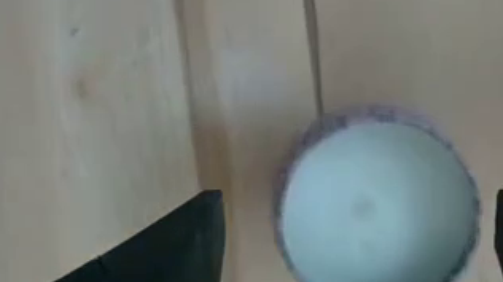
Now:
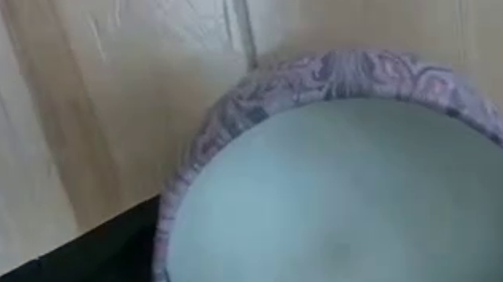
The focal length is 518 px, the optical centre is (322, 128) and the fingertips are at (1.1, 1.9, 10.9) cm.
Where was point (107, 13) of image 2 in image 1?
[241, 76]
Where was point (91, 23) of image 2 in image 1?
[232, 82]
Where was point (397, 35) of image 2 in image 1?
[397, 96]
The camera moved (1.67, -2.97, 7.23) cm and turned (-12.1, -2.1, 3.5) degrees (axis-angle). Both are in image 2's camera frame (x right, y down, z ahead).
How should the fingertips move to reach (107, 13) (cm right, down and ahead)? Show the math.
In image 1: (241, 76)
Lens distortion: small
Corrected for the turn = (241, 76) rotated by (12.1, 2.1, -3.5) degrees = (251, -33)
Disparity in x = 251 - 107 = 144 px
Pixels from centre = 251 - 322 = -71 px
Depth = (focal length * move right - pixels from centre * move ahead) / disparity = (518 * 1.67 - (-71) * 7.23) / 144 = (865.06 - (-513.33)) / 144 = 1378.39 / 144 = 9.6 cm
Right of the camera = (x - centre x) * depth / focal length = (107 - 322) * 9.6 / 518 = -4.0 cm
Down from the camera = (y - centre y) * depth / focal length = (13 - 128) * 9.6 / 518 = -2.1 cm
Offset = (right, down, depth) - fingertips = (-4.0, -2.1, 9.6) - (1.1, 1.9, 10.9) = (-5.1, -4.0, -1.3) cm
Between the fingers? no
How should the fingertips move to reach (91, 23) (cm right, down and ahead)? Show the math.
In image 1: (232, 82)
Lens distortion: small
Corrected for the turn = (232, 82) rotated by (12.1, 2.1, -3.5) degrees = (242, -26)
Disparity in x = 242 - 91 = 151 px
Pixels from centre = 242 - 322 = -80 px
Depth = (focal length * move right - pixels from centre * move ahead) / disparity = (518 * 1.67 - (-80) * 7.23) / 151 = (865.06 - (-578.4)) / 151 = 1443.46 / 151 = 9.6 cm
Right of the camera = (x - centre x) * depth / focal length = (91 - 322) * 9.6 / 518 = -4.3 cm
Down from the camera = (y - centre y) * depth / focal length = (23 - 128) * 9.6 / 518 = -1.9 cm
Offset = (right, down, depth) - fingertips = (-4.3, -1.9, 9.6) - (1.1, 1.9, 10.9) = (-5.4, -3.8, -1.3) cm
Between the fingers? no
